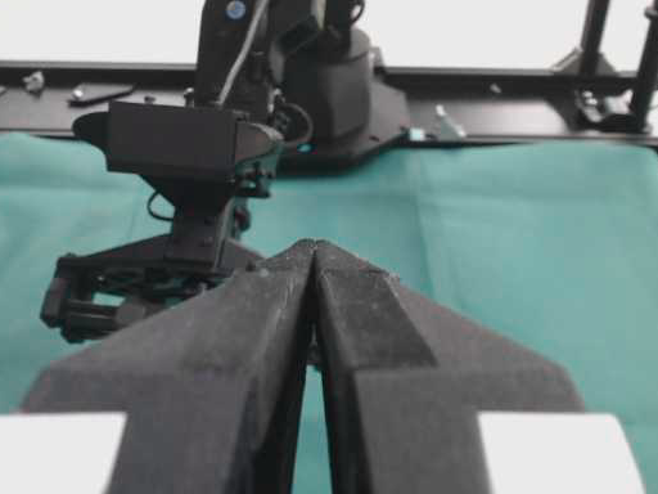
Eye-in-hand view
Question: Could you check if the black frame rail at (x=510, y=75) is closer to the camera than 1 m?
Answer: Yes.

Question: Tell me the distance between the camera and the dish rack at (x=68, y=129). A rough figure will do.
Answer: No dish rack visible.

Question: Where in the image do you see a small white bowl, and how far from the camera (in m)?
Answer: Not in view.

